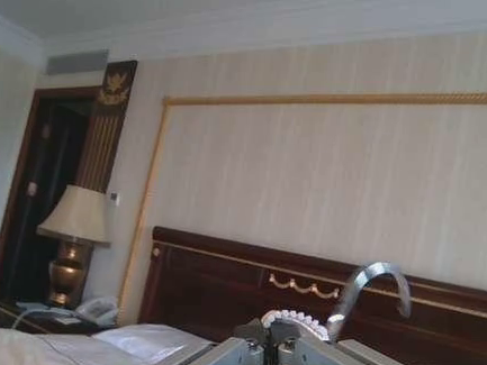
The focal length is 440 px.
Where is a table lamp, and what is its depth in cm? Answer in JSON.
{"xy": [75, 221], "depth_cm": 257.4}
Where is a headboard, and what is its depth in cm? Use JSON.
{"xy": [486, 339], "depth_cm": 163.4}
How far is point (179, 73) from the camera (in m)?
2.777
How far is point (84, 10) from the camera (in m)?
2.965
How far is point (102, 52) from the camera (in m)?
3.227
